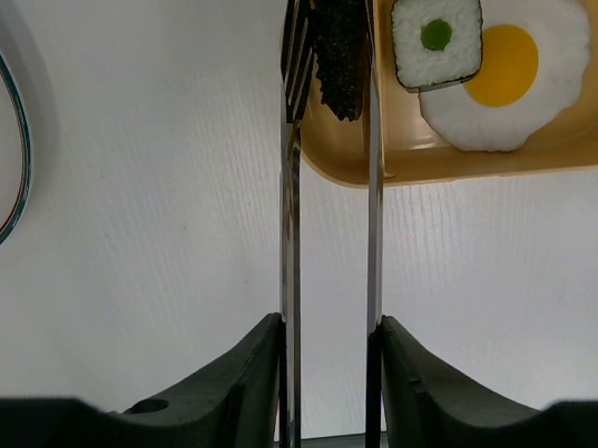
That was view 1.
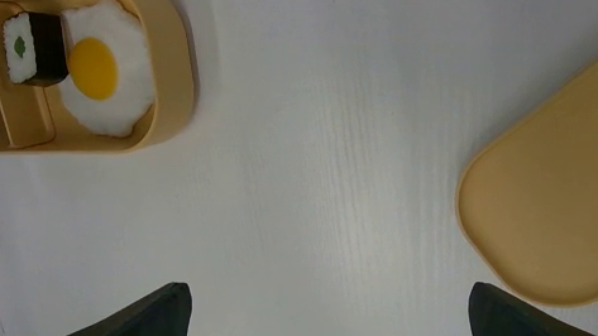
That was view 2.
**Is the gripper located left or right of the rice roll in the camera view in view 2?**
Right

